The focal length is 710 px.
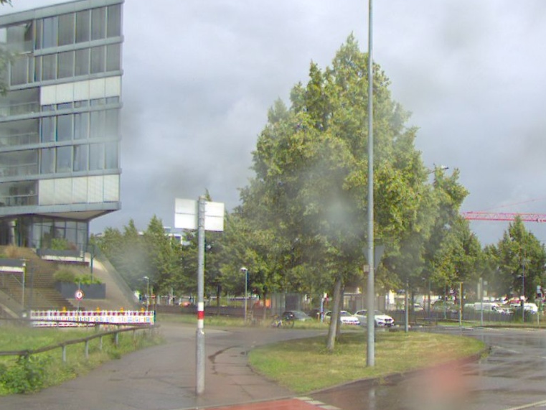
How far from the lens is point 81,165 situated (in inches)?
2607

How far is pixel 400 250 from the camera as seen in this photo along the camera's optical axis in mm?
29670

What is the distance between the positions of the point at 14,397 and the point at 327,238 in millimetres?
12912

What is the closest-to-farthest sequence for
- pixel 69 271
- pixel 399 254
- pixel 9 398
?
pixel 9 398, pixel 399 254, pixel 69 271

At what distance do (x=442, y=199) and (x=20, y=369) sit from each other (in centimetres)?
2311

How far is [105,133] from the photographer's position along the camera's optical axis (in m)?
65.8

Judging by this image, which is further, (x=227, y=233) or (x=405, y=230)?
(x=227, y=233)

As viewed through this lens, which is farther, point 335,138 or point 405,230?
point 405,230

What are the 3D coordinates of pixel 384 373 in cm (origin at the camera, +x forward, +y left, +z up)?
(1545, -247, -358)

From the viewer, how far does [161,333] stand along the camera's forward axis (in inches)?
1109

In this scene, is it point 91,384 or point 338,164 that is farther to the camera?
point 338,164

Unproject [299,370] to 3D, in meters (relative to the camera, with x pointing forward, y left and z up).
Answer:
(15.30, -0.58, -3.50)

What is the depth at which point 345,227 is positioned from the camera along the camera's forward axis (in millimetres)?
22503

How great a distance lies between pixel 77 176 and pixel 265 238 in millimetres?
45680

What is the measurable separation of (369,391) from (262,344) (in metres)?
7.46

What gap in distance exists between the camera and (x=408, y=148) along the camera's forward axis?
30.0 metres

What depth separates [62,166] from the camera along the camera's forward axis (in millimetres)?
67274

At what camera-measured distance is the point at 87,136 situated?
6650 cm

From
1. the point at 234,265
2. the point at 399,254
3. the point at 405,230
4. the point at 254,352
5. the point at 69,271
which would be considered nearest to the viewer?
the point at 254,352

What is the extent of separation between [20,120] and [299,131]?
188 ft

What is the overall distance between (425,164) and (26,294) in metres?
30.6

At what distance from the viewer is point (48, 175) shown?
67.9m

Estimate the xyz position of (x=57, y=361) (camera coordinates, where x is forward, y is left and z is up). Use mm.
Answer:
(14834, 4605, -3214)
